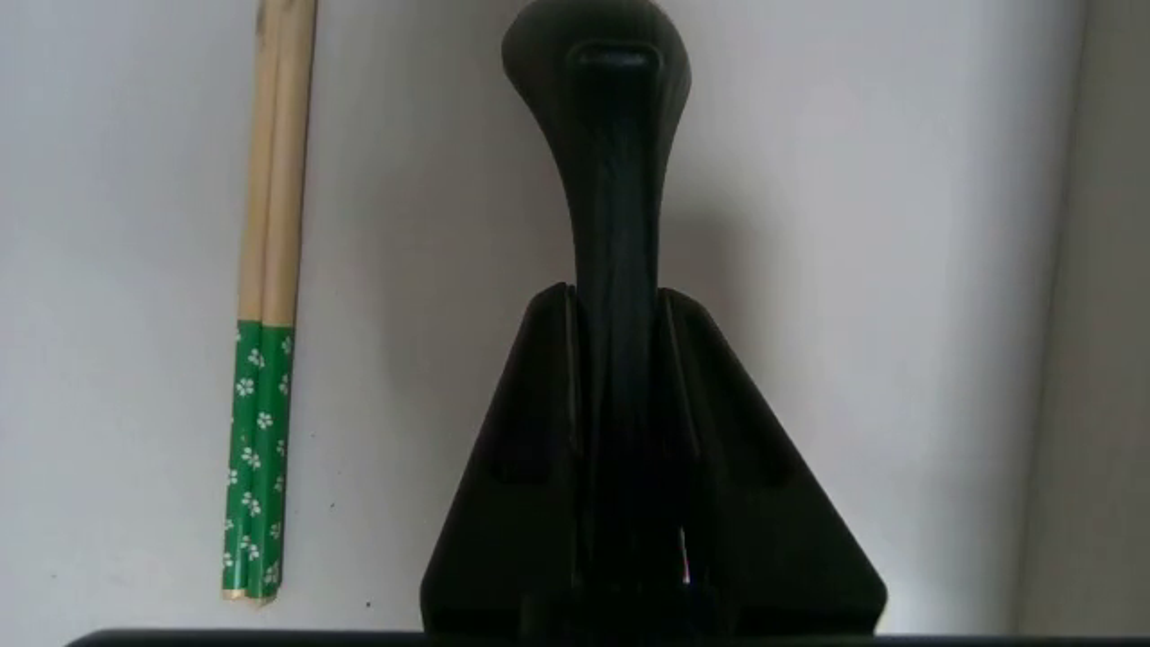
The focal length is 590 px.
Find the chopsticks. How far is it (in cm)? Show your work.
Position in the image: (270, 306)
Endpoints: (239, 299), (296, 302)
Size in pixels = √((296 - 239)² + (302 - 299)²) = 57 px
Physical size ≈ 1.5 cm
Depth = focal length × physical size / size in pixels = 590 × 1.5 / 57 = 15.5 cm
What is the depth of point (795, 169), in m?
0.165
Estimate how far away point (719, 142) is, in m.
0.163
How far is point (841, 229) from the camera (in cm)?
16.7
